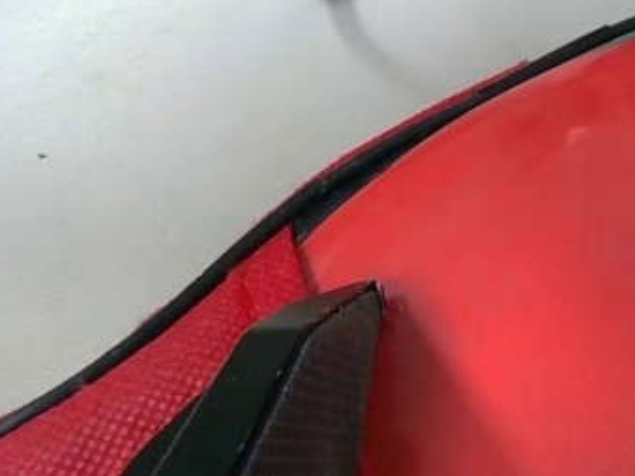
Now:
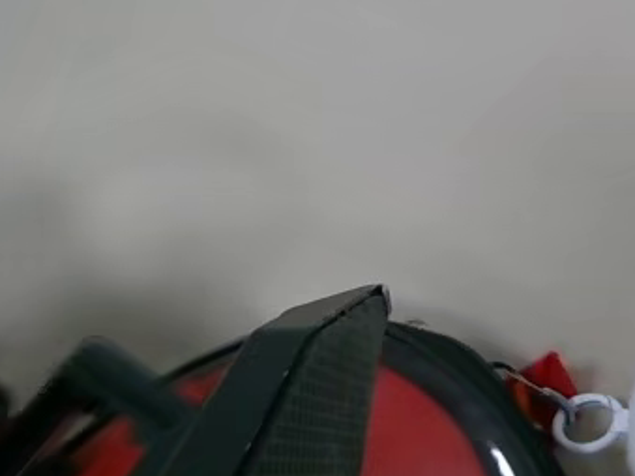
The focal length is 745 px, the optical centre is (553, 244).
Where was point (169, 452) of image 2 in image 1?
on the gripper
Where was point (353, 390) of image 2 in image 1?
on the gripper
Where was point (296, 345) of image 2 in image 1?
on the gripper
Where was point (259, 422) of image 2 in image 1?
on the gripper
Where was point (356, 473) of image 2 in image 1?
on the gripper
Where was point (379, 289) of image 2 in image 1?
on the gripper
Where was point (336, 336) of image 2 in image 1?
on the gripper
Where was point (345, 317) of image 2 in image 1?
on the gripper
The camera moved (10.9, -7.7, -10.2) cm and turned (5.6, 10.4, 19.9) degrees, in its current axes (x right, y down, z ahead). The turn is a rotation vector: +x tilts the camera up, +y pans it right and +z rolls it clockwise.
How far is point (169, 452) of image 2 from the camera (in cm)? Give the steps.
In image 1: it moves with the camera, so can't triangulate
Depth by eye: about 6.2 cm
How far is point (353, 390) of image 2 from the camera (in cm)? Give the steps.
In image 1: it moves with the camera, so can't triangulate
Depth by eye: about 9.0 cm
